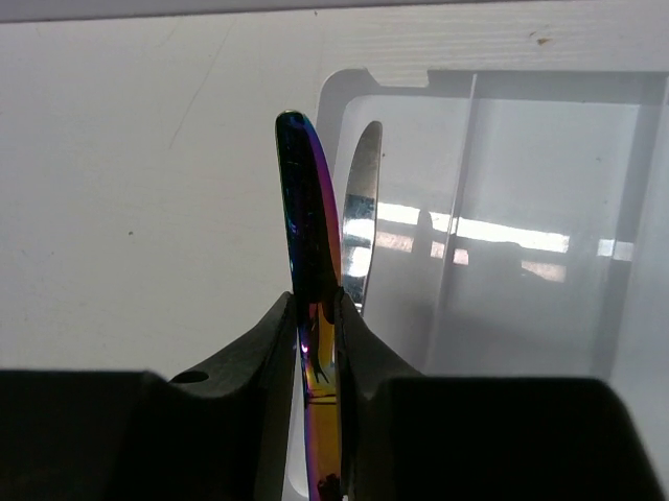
The spot at column 364, row 129 is at a depth of 9.8 inches.
Depth comparison of the spot at column 564, row 51 and the spot at column 278, row 129: the farther is the spot at column 564, row 51.
The spot at column 159, row 293 sits 12.0 inches from the camera.
Of the spot at column 314, row 230 and the spot at column 326, row 93, the one with the larger depth is the spot at column 326, row 93.
The picture puts the spot at column 431, row 349 at a depth of 9.3 inches.
